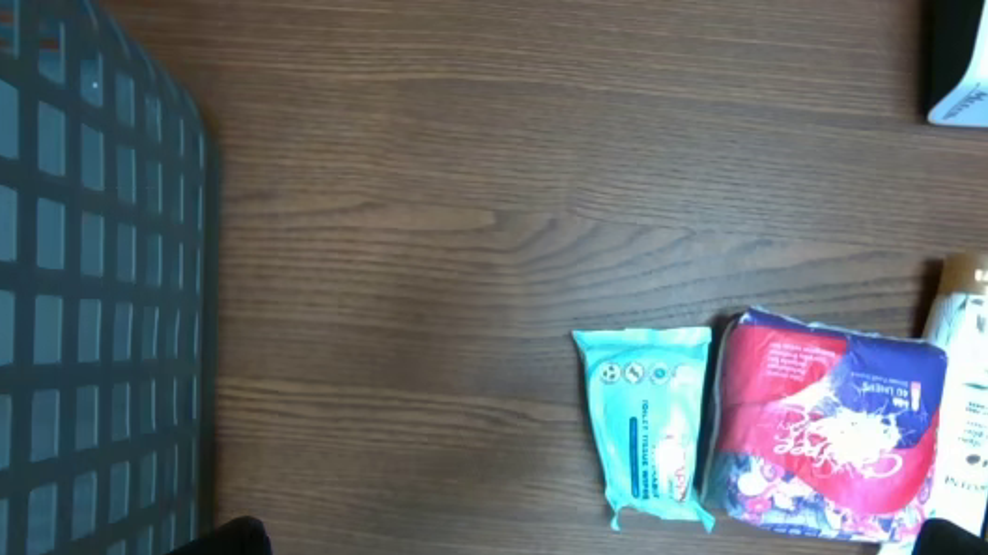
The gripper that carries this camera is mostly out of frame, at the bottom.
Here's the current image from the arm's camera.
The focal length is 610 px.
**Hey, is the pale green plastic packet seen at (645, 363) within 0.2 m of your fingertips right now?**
no

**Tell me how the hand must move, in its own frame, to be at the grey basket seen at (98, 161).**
left by 0.203 m, up by 0.028 m, forward by 0.190 m

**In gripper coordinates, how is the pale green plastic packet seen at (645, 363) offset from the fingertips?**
right by 0.041 m, down by 0.109 m, forward by 0.264 m

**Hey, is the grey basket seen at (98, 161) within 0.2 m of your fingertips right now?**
no

